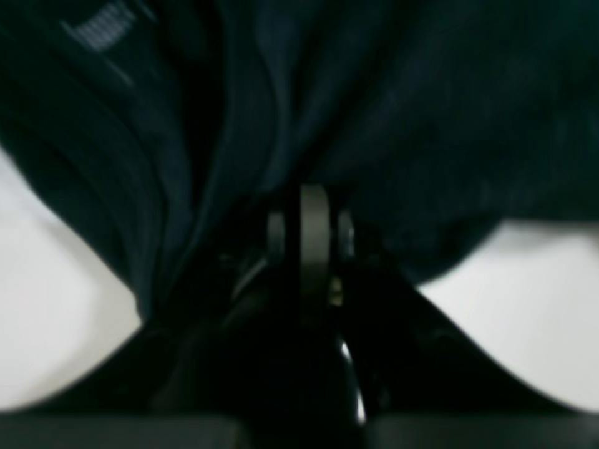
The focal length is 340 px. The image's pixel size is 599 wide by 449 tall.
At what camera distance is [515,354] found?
158mm

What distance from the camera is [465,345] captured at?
60 mm

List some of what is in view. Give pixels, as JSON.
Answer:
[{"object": "t-shirt", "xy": [460, 113]}]

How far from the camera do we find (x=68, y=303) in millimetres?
117

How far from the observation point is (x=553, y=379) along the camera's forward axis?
16.3 cm

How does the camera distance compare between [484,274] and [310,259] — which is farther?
[484,274]

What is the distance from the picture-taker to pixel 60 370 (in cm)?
12.4

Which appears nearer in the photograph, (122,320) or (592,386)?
(122,320)

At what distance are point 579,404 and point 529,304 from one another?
2.76 inches

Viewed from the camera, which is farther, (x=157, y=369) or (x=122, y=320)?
(x=122, y=320)

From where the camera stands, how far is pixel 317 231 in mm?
91

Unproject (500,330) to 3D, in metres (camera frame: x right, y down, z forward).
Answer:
(0.094, 0.049, 0.155)

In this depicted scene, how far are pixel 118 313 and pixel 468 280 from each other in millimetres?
141

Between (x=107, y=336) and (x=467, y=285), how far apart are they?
0.479 feet

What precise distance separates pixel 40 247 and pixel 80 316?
2.7 centimetres

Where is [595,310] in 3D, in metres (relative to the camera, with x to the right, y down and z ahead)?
(0.144, 0.042, 0.160)

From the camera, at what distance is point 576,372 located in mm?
164

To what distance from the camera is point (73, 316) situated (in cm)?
11.9
